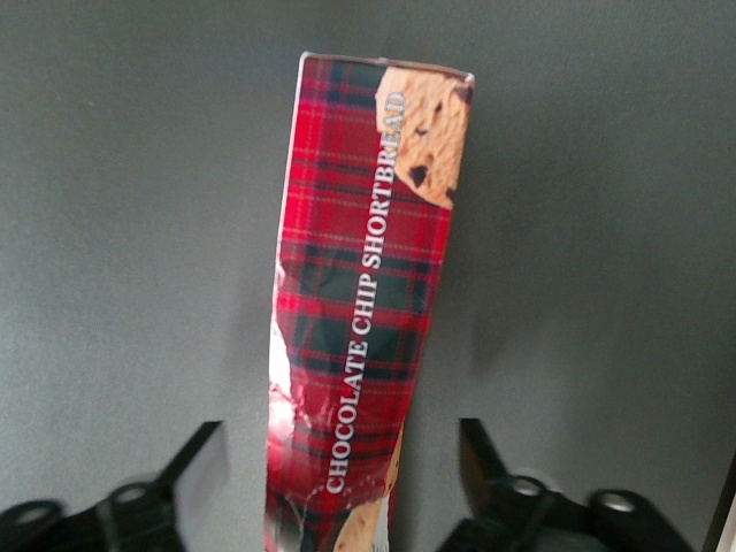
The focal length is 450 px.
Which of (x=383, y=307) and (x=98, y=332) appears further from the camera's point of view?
(x=98, y=332)

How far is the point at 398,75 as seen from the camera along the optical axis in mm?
116

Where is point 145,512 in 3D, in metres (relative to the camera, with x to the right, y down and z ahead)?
(-0.050, 0.051, 0.099)

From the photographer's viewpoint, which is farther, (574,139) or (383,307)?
(574,139)

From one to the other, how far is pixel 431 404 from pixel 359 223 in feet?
0.326

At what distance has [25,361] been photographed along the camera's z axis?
18.6 cm

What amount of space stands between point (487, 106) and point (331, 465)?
142 mm

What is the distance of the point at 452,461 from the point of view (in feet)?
0.630

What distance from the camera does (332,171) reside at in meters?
0.121

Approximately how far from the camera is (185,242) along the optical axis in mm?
180

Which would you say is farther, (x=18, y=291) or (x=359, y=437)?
(x=18, y=291)

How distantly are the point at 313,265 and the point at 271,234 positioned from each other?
0.061m

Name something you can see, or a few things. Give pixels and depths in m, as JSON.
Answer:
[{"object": "tartan box", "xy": [366, 299], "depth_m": 0.125}]

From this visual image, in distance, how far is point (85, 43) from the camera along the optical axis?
17.0cm

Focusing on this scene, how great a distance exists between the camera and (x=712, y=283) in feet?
0.599

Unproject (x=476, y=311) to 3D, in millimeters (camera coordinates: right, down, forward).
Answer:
(44, 12, 184)

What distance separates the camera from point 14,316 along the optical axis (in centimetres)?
18.3

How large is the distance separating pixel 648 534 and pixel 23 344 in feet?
0.733
